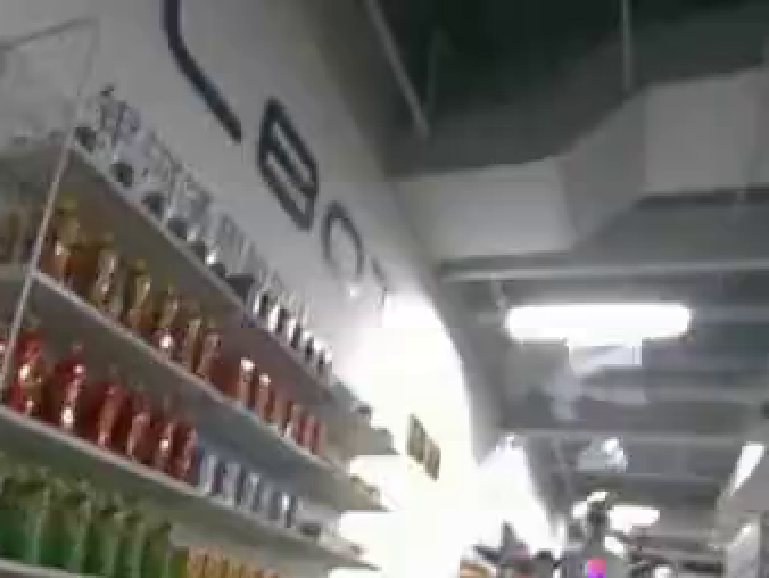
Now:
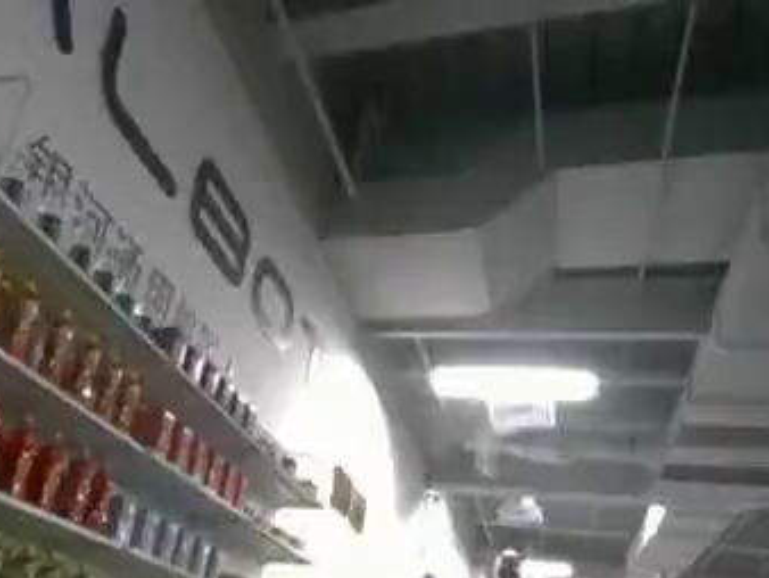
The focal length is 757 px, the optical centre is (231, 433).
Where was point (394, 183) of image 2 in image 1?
[468, 114]
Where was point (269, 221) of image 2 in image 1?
[337, 162]
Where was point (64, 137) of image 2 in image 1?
[129, 85]
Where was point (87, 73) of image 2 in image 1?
[151, 16]
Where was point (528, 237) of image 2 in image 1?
[614, 164]
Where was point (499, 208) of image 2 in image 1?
[582, 134]
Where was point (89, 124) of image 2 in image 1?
[155, 69]
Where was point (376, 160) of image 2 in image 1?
[447, 89]
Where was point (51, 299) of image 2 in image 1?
[127, 249]
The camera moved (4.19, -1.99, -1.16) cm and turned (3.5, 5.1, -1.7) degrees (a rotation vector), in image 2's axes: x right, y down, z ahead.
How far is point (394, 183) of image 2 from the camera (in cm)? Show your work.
In image 1: (468, 114)
Lens distortion: small
With the camera's turn undone = (468, 114) rotated by (-3.5, -5.1, 1.7) degrees = (400, 180)
Disparity in x = 400 - 394 = 6 px, too small to triangulate
Estimated depth ≈ 470.7 cm
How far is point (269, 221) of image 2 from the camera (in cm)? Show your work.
In image 1: (337, 162)
Lens distortion: small
With the camera's turn undone = (337, 162) rotated by (-3.5, -5.1, 1.7) degrees = (275, 217)
Disparity in x = 275 - 269 = 6 px, too small to triangulate
Estimated depth ≈ 407.6 cm
